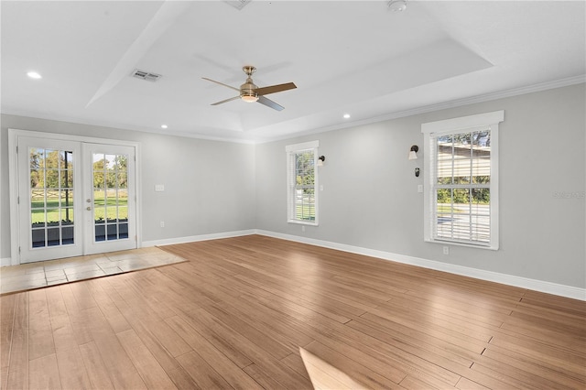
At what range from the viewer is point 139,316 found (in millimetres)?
2932

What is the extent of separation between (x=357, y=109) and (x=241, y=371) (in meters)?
4.03

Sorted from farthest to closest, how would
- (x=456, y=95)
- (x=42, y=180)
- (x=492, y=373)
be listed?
(x=42, y=180) > (x=456, y=95) > (x=492, y=373)

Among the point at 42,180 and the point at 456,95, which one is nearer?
the point at 456,95

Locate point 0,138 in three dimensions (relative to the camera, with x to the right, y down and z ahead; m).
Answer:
(-4.74, -0.91, 4.76)

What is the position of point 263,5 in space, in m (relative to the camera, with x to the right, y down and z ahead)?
(-0.26, -1.67, 2.58)

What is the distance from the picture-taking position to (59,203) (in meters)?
5.29

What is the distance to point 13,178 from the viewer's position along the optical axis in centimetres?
484

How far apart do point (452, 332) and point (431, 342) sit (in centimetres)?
31

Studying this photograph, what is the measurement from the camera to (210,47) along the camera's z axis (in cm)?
333

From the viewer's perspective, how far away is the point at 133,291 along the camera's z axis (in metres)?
3.62

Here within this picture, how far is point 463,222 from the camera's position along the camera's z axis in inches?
170

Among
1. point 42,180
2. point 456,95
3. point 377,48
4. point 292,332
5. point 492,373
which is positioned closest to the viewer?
point 492,373

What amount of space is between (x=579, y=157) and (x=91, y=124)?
7551mm

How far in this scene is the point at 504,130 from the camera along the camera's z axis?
3.91 meters

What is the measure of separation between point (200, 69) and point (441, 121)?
357 centimetres

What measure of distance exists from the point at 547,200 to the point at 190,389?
4.31 metres

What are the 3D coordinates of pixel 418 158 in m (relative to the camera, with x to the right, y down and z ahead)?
(2.03, -0.58, 4.74)

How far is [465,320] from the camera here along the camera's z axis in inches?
111

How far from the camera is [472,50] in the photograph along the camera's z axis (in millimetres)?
3094

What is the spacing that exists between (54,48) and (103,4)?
1.10 m

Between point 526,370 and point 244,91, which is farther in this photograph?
point 244,91

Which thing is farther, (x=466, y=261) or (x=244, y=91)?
(x=466, y=261)
